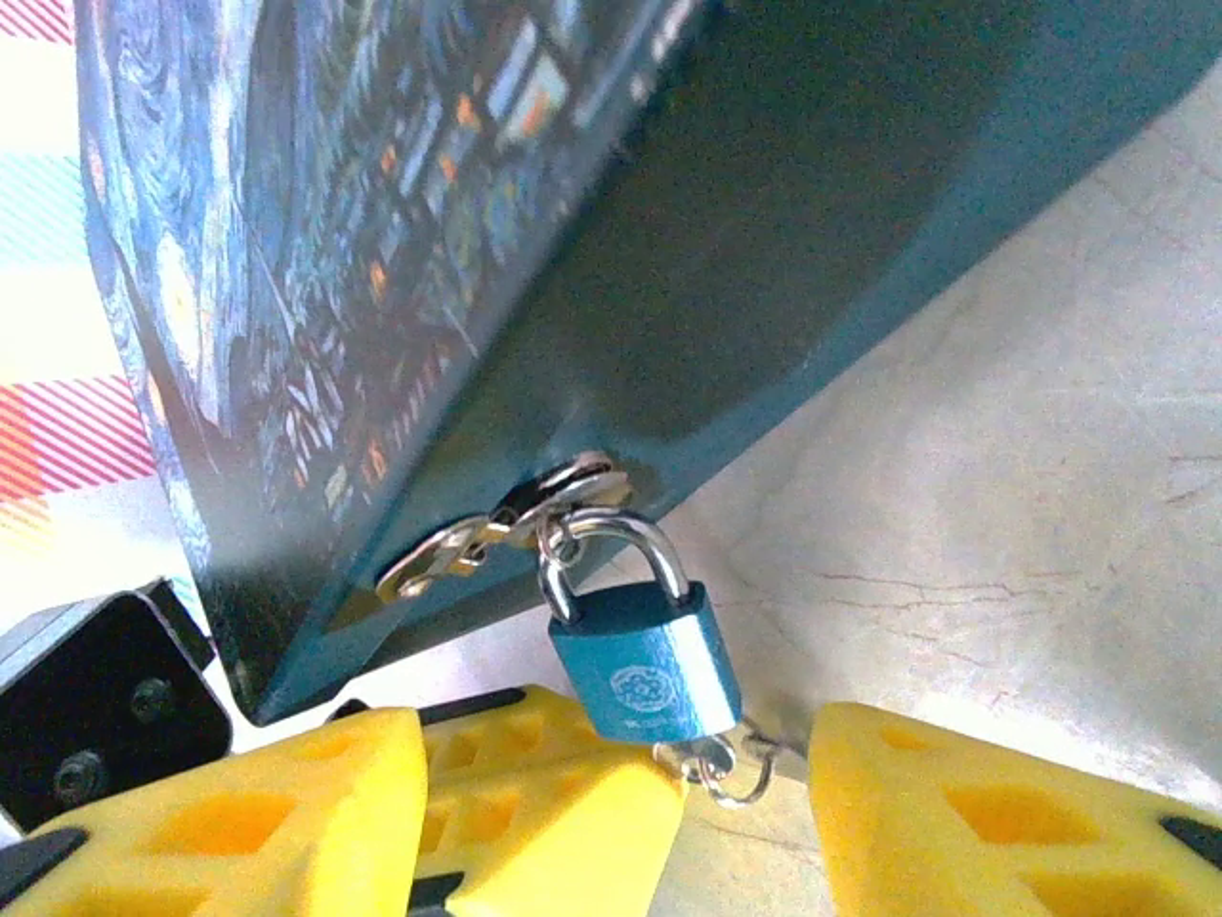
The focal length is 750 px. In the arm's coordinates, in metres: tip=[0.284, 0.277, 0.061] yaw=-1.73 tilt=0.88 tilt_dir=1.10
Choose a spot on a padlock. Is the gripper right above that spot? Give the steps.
Padlock: at (648, 660)
Going straight down, the gripper lands at: (722, 688)
Offset right in the picture ≈ -0.008 m
Offset up in the picture ≈ 0.004 m
Picture right, in the arm's axes = (cos(yaw), sin(yaw)) = (cos(-1.73), sin(-1.73)) = (-0.159, -0.987)
Picture up, in the arm's axes = (-sin(yaw), cos(yaw)) = (0.987, -0.159)
Move = offset right × picture right + offset up × picture up = -0.008 × (-0.159, -0.987) + 0.004 × (0.987, -0.159) = (0.005, 0.007) m
New position = tip + move = (0.284, 0.277) + (0.005, 0.007) = (0.289, 0.284) m
Length of the move = √(0.005² + 0.007²) = 0.009 m
Lined up (within 0.02 m)? 0.009 < 0.02, so yes
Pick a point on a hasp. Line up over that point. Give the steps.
Hasp: at (501, 532)
Going straight down, the gripper lands at: (722, 688)
Offset right in the picture ≈ -0.018 m
Offset up in the picture ≈ 0.024 m
Picture right, in the arm's axes = (cos(yaw), sin(yaw)) = (cos(-1.73), sin(-1.73)) = (-0.159, -0.987)
Picture up, in the arm's axes = (-sin(yaw), cos(yaw)) = (0.987, -0.159)
Move = offset right × picture right + offset up × picture up = -0.018 × (-0.159, -0.987) + 0.024 × (0.987, -0.159) = (0.027, 0.014) m
New position = tip + move = (0.284, 0.277) + (0.027, 0.014) = (0.311, 0.291) m
Length of the move = √(0.027² + 0.014²) = 0.030 m
Lined up before the move (within 0.02 m)? 0.030 ≥ 0.02, so no
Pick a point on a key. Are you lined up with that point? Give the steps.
Key: at (728, 768)
Going straight down, the gripper lands at: (722, 688)
Offset right in the picture ≈ -0.013 m
Offset up in the picture ≈ -0.027 m
Picture right, in the arm's axes = (cos(yaw), sin(yaw)) = (cos(-1.73), sin(-1.73)) = (-0.159, -0.987)
Picture up, in the arm's axes = (-sin(yaw), cos(yaw)) = (0.987, -0.159)
Move = offset right × picture right + offset up × picture up = -0.013 × (-0.159, -0.987) + (-0.027) × (0.987, -0.159) = (-0.025, 0.017) m
New position = tip + move = (0.284, 0.277) + (-0.025, 0.017) = (0.259, 0.294) m
Length of the move = √((-0.025)² + 0.017²) = 0.030 m
Lined up (within 0.02 m)? 0.030 ≥ 0.02, so no
